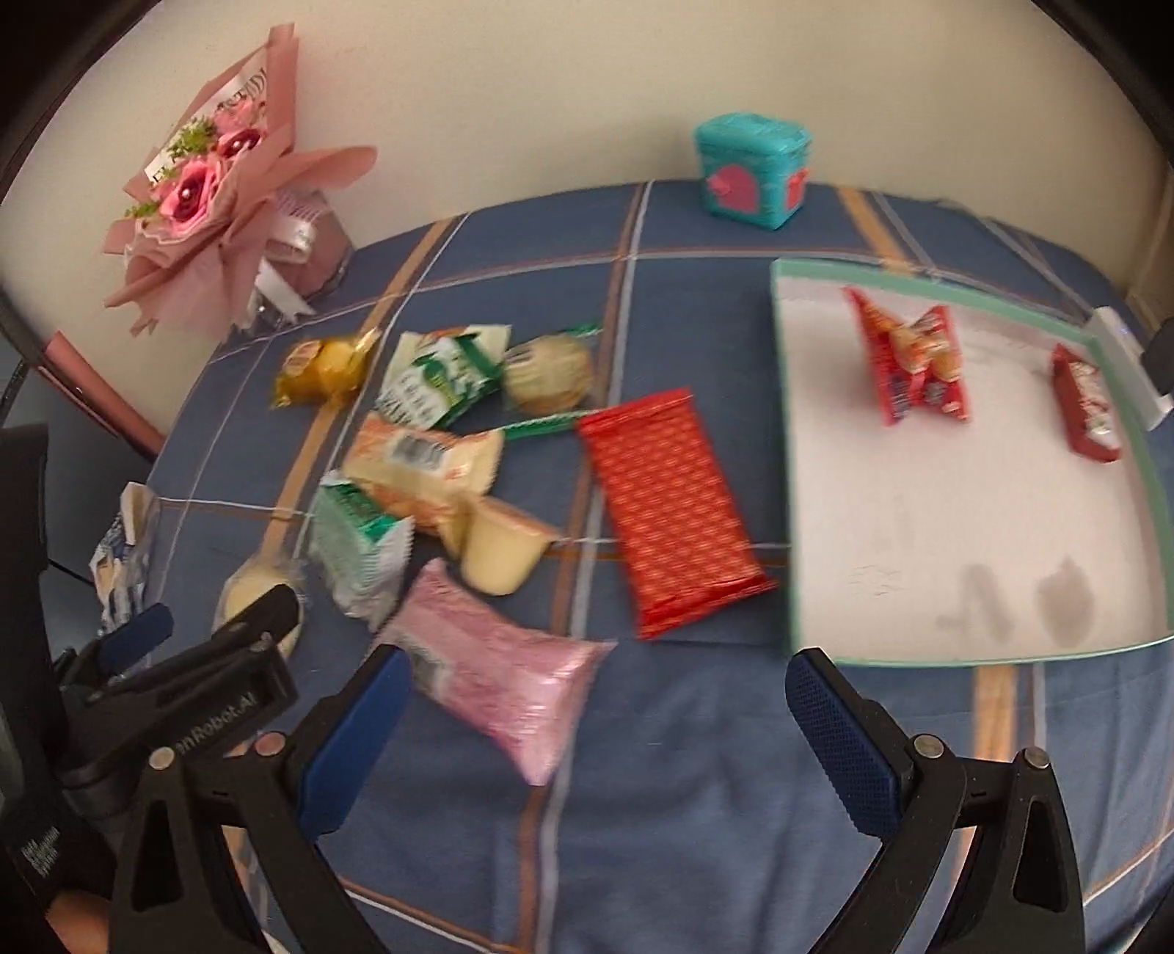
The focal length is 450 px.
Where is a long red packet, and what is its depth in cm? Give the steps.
Position in the image: (672, 514)
Edges: (612, 529), (727, 484)
Size in pixels = √((727 - 612)² + (529 - 484)²) = 123 px
Real size ≈ 5.7 cm
Depth = focal length · real size / size in pixels = 450 · 5.7 / 123 = 20.9 cm
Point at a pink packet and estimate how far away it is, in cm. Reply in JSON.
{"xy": [500, 668], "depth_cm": 16.3}
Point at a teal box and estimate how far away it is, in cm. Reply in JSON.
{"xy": [753, 169], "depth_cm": 24.9}
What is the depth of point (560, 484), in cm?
23.1
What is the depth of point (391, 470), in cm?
22.0
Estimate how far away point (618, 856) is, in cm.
14.8
